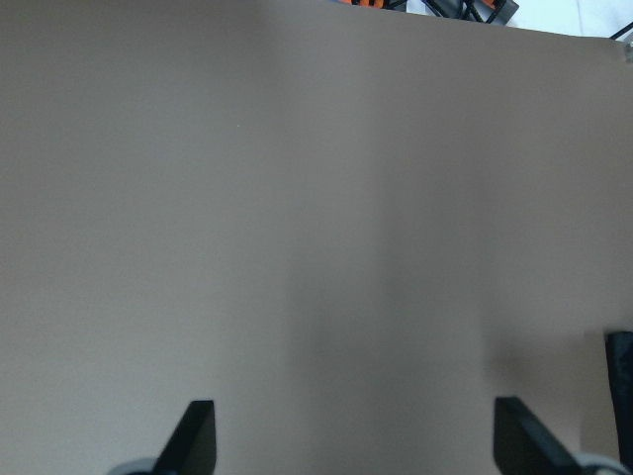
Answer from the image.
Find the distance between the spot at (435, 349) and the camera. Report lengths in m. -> 0.364 metres
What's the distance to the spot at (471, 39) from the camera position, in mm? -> 476 millimetres
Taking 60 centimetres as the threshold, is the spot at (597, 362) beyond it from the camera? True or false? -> False
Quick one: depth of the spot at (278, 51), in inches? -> 17.3 inches
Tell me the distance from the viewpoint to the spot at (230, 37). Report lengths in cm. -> 43.8 centimetres
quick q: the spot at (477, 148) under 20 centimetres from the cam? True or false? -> False
